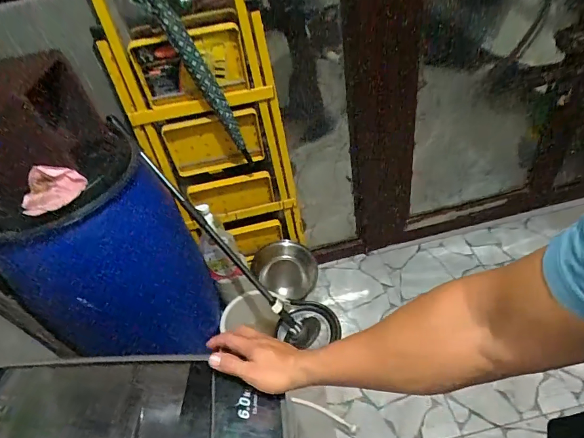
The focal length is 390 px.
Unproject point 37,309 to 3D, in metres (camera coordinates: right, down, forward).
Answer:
(-0.734, 0.262, 1.129)

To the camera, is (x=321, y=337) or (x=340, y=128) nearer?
(x=321, y=337)

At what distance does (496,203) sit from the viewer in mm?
1851

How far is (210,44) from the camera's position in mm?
1046

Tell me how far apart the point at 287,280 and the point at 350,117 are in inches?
30.84

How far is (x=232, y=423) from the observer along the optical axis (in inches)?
19.70

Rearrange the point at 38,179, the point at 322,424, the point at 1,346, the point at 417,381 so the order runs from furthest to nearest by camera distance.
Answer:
the point at 322,424 > the point at 1,346 > the point at 38,179 > the point at 417,381

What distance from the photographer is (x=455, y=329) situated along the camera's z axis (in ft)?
1.259

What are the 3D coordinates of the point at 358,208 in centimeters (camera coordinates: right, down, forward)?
(31.7, -4.8, 185.8)

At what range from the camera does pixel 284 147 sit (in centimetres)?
138.8

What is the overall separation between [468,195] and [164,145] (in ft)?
5.225

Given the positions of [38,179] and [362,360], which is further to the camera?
[38,179]

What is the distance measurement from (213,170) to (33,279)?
62.2cm

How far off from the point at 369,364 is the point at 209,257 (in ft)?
3.501

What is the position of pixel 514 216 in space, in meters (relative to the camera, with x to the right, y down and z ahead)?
(1.090, -0.014, 1.912)

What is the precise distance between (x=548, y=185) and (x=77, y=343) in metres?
2.045

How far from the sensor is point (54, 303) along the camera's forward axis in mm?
1134

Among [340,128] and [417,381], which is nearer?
[417,381]

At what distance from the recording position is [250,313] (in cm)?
156.5

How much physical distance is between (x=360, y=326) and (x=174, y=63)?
1.206m

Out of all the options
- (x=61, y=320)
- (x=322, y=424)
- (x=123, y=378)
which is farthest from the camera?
(x=322, y=424)

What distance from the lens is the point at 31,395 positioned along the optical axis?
1.733ft

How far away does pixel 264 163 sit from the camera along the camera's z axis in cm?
136.3
